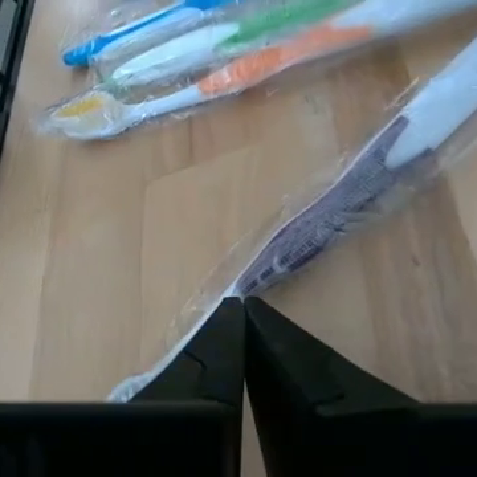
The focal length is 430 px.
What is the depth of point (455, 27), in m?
0.122
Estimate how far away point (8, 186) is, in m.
0.205
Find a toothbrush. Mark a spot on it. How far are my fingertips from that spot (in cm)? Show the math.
Where the fingertips would meet: at (239, 312), depth ≈ 10.9 cm
Toothbrush: at (459, 90), depth ≈ 10.9 cm
Forward = object depth − fingertip depth = 10.9 − 10.9 = 0.0 cm
Right of the fingertips ≈ 5.7 cm
Down from the fingertips ≈ -5.7 cm
Total distance = √(forward² + right² + down²) = √(0.0² + 5.7² + (-5.7)²) = 8.1 cm
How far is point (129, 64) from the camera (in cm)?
18.3
